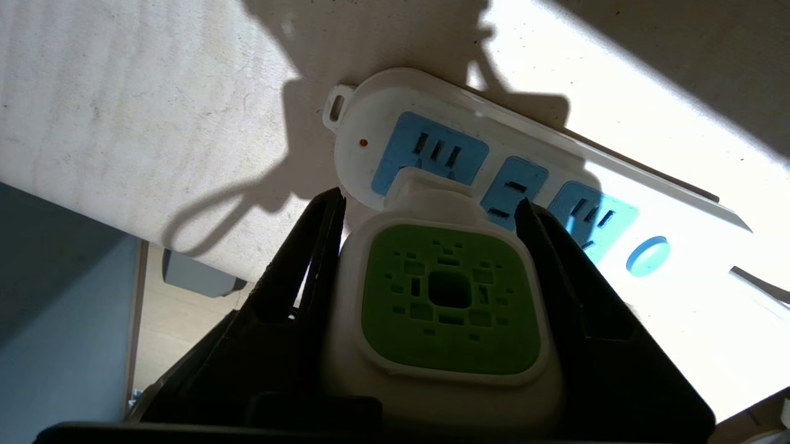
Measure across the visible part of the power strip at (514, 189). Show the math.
Actual span ≈ 18.4 cm
Endpoints: (324, 109), (713, 274)
Apparent span = √((713 − 324)² + (274 − 109)²) = 423 px
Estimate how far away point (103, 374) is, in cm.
126.8
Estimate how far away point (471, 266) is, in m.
0.09
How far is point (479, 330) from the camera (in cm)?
7.7
